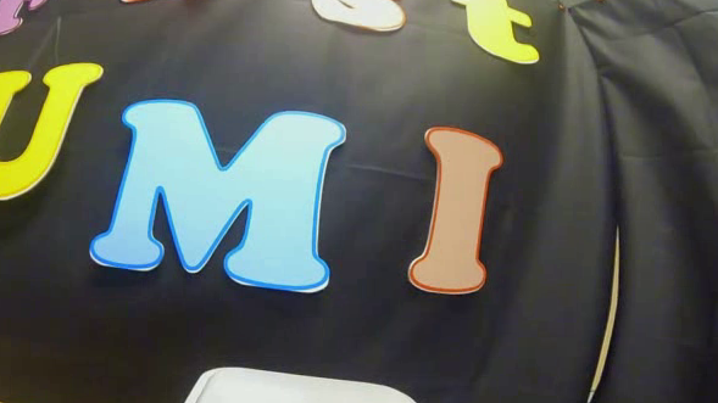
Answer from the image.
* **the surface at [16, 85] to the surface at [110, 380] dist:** 63.1 cm
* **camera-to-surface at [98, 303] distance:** 45.0 cm
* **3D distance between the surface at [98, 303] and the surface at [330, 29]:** 66.7 cm
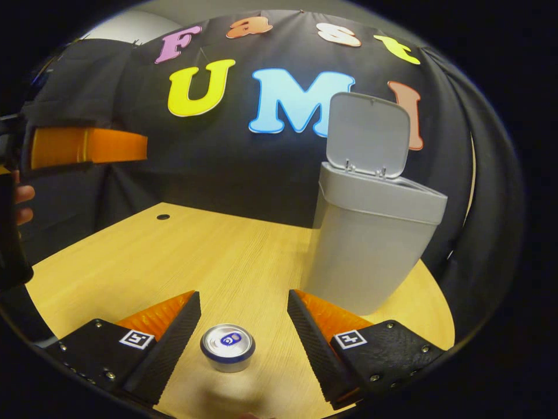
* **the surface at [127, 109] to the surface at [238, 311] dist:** 100.5 cm
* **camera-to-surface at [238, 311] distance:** 28.0 cm
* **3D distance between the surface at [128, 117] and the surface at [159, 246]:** 71.3 cm
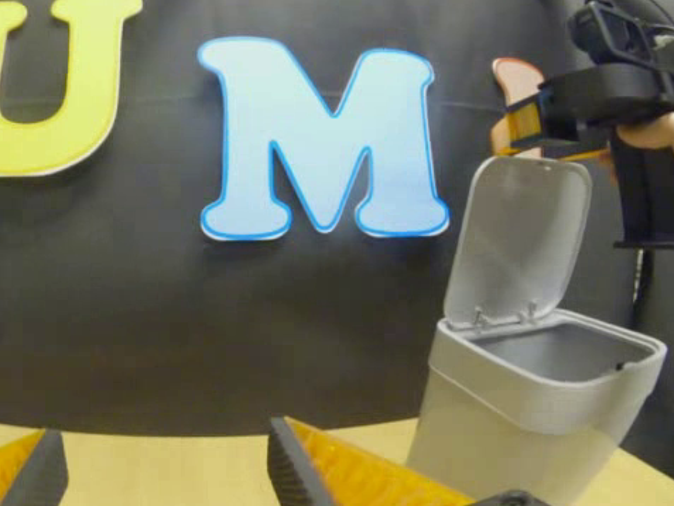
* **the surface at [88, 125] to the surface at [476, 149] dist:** 64.6 cm
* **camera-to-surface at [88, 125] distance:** 52.1 cm
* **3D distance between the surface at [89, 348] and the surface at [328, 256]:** 38.7 cm
